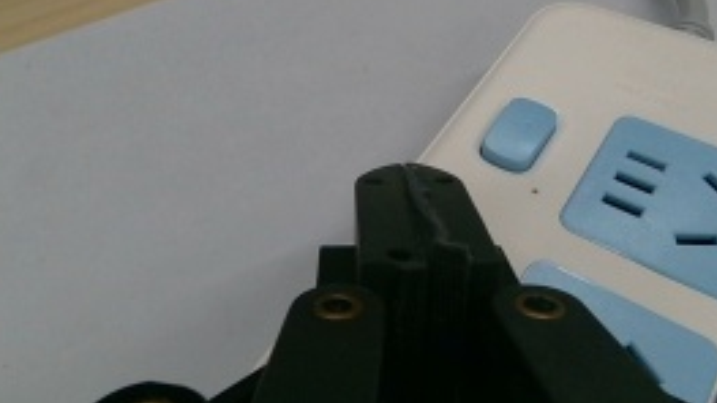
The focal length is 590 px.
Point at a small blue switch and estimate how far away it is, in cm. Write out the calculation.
Location: (522, 132)
Edge pixels: (494, 120), (541, 148)
Apparent size = √((541 - 494)² + (148 - 120)²) = 55 px
Actual size ≈ 1.1 cm
Distance = focal length × actual size / apparent size = 590 × 1.1 / 55 = 11.8 cm
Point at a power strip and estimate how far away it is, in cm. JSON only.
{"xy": [633, 142], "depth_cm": 12.2}
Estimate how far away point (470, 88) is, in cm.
17.5
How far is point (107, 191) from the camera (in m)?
0.167
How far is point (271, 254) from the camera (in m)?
0.150
